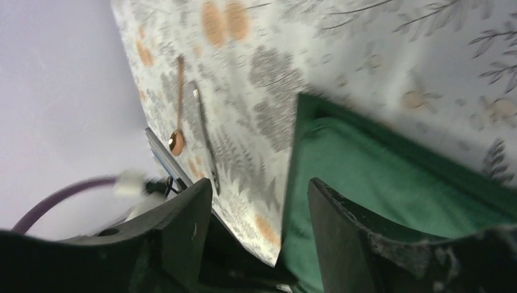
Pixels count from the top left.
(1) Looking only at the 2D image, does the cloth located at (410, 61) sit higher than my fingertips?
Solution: yes
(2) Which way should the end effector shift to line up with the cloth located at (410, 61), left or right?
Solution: right
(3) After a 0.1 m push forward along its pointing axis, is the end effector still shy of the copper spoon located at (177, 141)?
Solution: yes
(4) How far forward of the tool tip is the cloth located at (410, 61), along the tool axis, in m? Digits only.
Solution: 0.024
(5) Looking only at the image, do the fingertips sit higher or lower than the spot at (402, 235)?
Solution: higher
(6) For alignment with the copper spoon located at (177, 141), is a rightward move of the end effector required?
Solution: no
